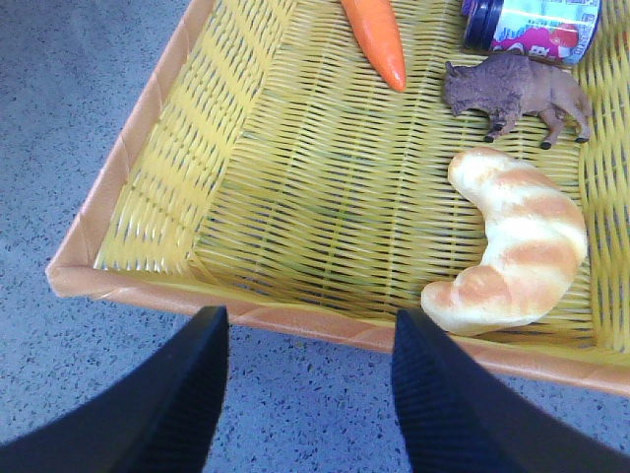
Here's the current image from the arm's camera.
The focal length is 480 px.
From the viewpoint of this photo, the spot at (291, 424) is two hundred forty-four millimetres away.
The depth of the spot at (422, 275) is two hundred seventy-two millimetres.
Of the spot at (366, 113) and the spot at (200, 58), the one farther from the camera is the spot at (366, 113).
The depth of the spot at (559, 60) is three hundred twenty-seven millimetres.
